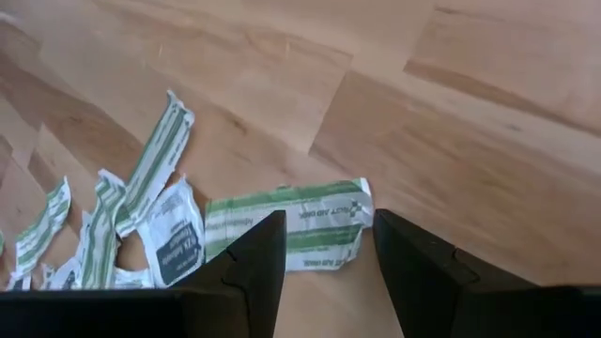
Sweeping left in the camera image, does the gripper travel toward or away from the white-and-green strip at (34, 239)? Format: JSON
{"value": "toward"}
Seen from in front of a backlit sign showing this photo, does the white-and-green strip appear to the left or right of the green-striped packet at (329, 209)? Format: JSON
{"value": "left"}
Which statement about distance from the camera is false: the white-and-green strip is nearer or the green-striped packet at (329, 209) is nearer? Format: JSON
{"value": "the white-and-green strip is nearer"}
Would a stick that only spans the distance from the camera to the green-striped packet at (329, 209) be long enough to touch the white-and-green strip from the camera? Format: JSON
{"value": "no"}
